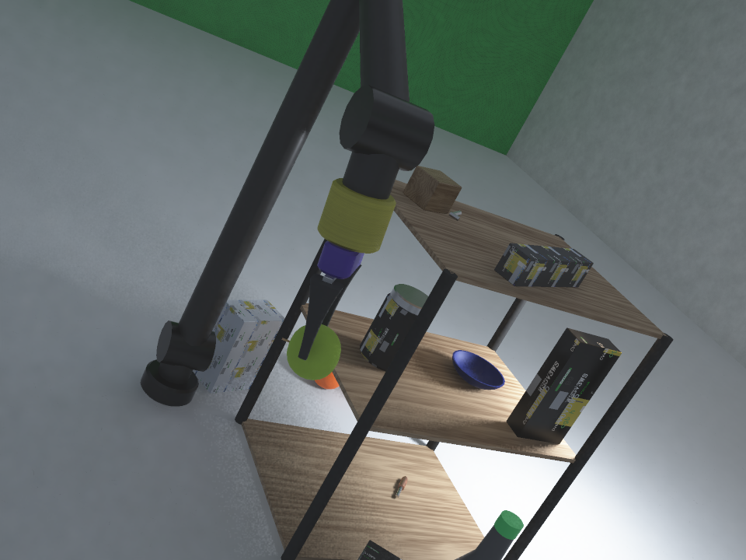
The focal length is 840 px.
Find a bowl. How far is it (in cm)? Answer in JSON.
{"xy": [477, 370], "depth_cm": 143.0}
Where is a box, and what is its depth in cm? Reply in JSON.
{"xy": [542, 266], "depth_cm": 112.4}
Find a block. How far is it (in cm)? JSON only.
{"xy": [432, 190], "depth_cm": 121.0}
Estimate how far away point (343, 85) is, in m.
4.481
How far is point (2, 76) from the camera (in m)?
2.333
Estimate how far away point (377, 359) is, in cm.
126.9
